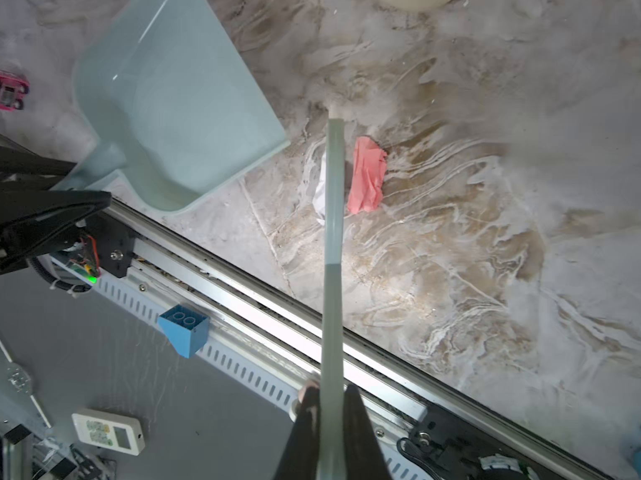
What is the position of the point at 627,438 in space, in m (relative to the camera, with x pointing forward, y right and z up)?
(0.253, 0.290, -0.175)

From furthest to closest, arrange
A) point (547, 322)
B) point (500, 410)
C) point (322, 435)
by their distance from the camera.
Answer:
point (500, 410), point (547, 322), point (322, 435)

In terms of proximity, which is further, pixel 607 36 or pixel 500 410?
pixel 500 410

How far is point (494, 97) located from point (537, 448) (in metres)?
0.33

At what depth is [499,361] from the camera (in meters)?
0.27

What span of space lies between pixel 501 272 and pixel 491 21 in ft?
0.65

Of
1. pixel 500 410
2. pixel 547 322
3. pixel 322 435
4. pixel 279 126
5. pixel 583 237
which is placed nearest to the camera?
pixel 322 435

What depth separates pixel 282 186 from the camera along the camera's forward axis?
1.000ft

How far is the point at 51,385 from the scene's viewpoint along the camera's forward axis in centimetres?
51.3

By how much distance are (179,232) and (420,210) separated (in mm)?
288

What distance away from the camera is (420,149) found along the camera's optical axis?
0.840 ft

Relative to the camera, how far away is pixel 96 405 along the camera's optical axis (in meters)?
0.49

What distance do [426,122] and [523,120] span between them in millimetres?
77

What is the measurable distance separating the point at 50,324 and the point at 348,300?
503 millimetres

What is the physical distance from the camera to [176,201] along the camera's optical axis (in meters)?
0.22

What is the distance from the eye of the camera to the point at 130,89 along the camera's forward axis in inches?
8.64

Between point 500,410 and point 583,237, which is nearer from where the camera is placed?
point 583,237

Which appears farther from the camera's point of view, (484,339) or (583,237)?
(484,339)

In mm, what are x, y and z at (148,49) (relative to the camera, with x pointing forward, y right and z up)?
(209, -124, 129)

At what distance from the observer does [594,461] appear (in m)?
0.27

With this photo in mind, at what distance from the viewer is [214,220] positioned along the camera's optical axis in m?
0.34

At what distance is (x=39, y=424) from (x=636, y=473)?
0.90 metres

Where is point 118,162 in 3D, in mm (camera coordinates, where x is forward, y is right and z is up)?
(209, -145, 53)
